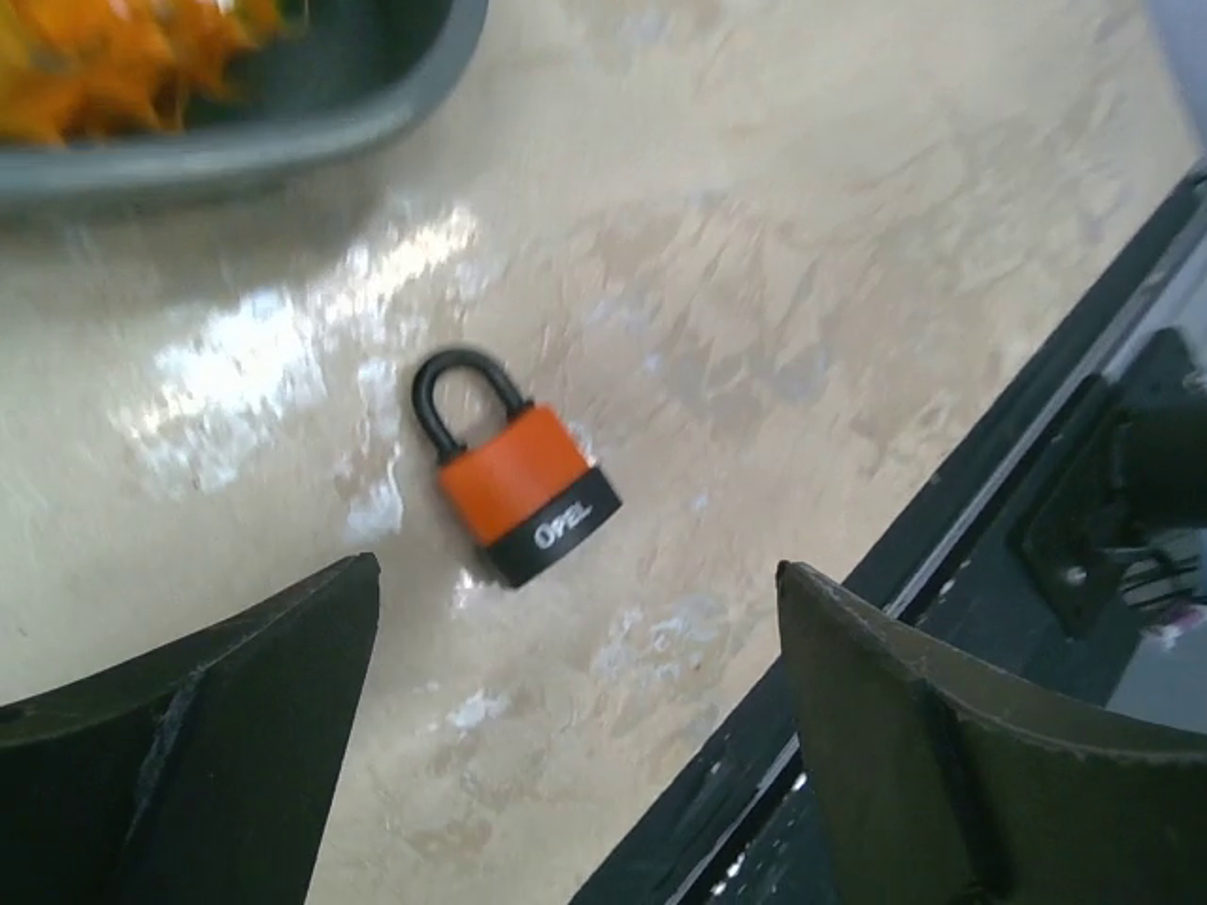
1. Taking the camera as the origin, where is the orange padlock? Express it as x, y, z in centimetres along x right, y down, z forward.
(-2.7, 1.0, 22.0)
